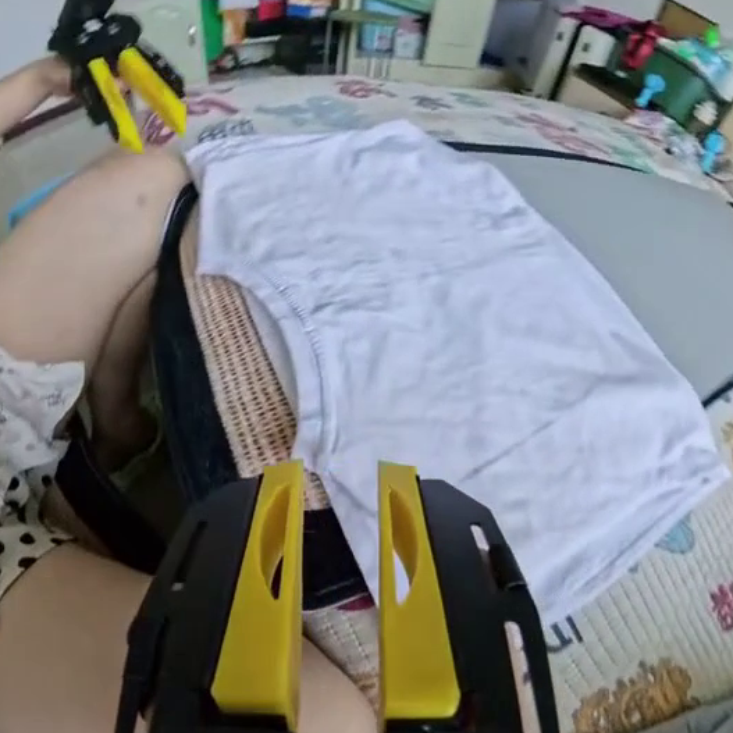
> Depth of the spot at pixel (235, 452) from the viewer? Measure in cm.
29.8 cm
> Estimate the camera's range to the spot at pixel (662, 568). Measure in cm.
28.1 cm
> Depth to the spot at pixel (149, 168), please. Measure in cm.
50.7 cm
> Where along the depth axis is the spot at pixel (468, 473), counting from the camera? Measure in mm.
296 mm
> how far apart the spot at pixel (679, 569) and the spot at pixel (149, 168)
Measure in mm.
823 mm
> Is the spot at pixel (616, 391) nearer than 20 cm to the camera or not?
no
